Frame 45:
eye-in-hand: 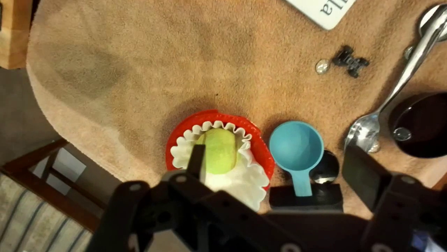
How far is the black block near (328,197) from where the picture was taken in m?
0.342 metres
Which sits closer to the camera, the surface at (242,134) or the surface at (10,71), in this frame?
the surface at (242,134)
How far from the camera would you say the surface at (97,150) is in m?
0.422 metres
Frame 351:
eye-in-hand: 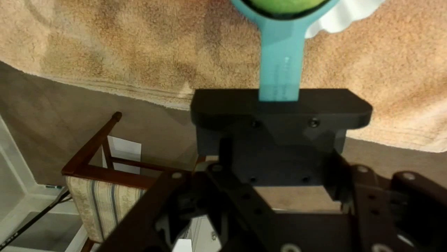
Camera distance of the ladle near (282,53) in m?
0.132 metres
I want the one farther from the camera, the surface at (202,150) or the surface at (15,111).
the surface at (15,111)
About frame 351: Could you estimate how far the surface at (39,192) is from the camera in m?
1.669 metres
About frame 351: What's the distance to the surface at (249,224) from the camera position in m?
0.080 metres
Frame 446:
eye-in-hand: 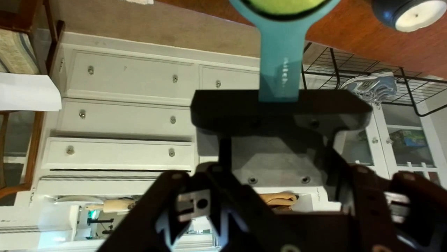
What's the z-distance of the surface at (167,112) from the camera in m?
1.319 metres
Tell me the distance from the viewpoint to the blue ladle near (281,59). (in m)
0.132 metres
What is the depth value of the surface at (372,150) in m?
1.601 metres
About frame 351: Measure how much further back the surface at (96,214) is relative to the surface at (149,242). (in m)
0.959 metres
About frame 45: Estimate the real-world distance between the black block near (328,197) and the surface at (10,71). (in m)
1.609 metres
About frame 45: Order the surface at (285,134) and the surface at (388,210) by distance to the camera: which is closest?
the surface at (388,210)
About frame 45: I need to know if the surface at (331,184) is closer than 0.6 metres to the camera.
yes
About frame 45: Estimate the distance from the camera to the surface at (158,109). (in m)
0.380 metres
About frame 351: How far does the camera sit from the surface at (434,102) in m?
0.272 metres
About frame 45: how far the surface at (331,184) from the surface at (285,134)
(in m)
0.103 metres
